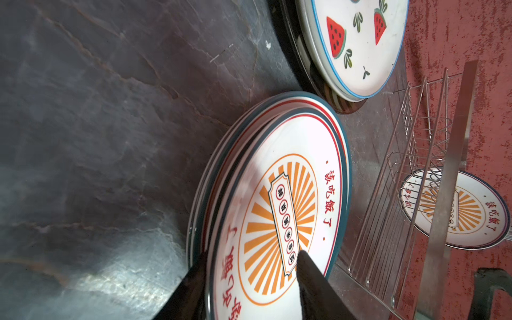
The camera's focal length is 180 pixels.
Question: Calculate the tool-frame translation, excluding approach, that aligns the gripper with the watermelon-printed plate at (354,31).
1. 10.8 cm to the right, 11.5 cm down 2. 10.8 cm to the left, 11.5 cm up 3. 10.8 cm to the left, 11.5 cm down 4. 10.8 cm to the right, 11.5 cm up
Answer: 4

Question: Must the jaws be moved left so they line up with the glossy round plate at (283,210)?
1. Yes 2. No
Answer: 2

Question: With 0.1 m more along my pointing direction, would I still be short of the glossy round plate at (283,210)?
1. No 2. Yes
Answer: 1

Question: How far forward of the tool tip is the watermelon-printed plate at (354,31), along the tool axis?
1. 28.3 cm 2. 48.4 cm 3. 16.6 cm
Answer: 3

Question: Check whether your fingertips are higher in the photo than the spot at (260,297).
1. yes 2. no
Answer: 1

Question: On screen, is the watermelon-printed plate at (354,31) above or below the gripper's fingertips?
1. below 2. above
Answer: 2

